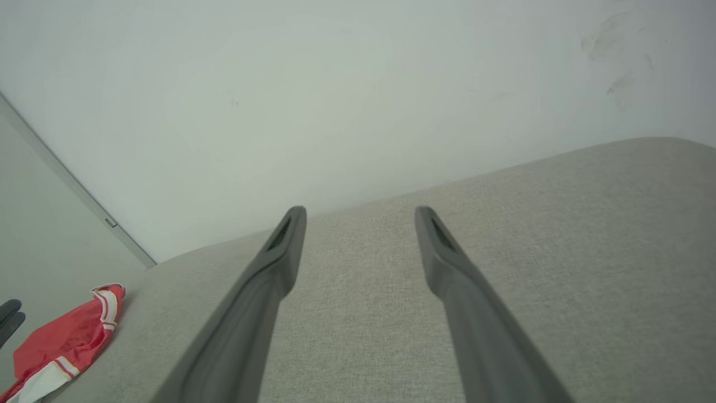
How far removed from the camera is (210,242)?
0.862 metres

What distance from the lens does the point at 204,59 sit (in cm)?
58.0

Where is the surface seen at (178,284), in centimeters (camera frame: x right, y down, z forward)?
(-33.2, 16.1, 49.8)

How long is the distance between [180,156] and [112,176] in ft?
0.910

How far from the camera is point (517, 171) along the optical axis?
0.408 metres

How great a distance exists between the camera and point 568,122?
0.530 m

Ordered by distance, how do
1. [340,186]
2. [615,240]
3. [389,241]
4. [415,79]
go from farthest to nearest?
[340,186] > [415,79] > [389,241] > [615,240]

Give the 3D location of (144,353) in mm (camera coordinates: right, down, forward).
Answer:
(-291, 213, 359)

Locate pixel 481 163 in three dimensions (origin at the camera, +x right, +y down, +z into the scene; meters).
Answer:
(0.275, -0.076, 0.599)

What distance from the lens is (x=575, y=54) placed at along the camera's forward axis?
472mm

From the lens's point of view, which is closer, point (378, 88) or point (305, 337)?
point (305, 337)

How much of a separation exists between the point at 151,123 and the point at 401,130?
2.058ft

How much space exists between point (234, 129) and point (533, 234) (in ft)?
2.086

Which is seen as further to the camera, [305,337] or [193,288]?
[193,288]

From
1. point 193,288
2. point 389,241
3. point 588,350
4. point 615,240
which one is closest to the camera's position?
point 588,350

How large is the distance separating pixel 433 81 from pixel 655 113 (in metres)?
0.433

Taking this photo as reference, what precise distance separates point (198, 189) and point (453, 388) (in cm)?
78.2

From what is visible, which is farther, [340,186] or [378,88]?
[340,186]

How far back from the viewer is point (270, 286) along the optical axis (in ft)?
0.252

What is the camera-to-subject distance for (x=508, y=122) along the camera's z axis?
0.549 m

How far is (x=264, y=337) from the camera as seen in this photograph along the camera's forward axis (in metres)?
0.069

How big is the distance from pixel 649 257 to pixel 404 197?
306 mm

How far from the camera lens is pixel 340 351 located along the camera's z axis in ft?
0.826
